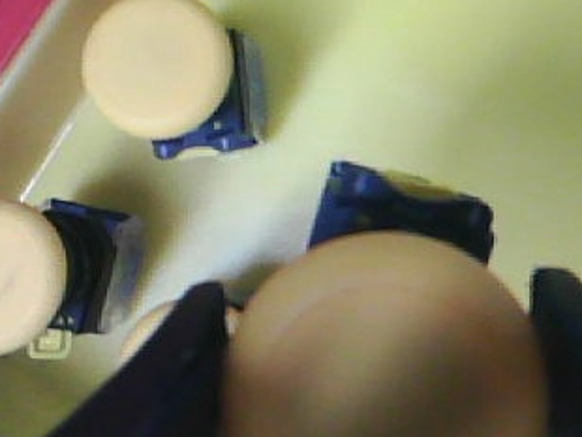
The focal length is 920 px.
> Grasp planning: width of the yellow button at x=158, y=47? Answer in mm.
~39 millimeters
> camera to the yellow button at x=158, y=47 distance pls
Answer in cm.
~23.8 centimeters
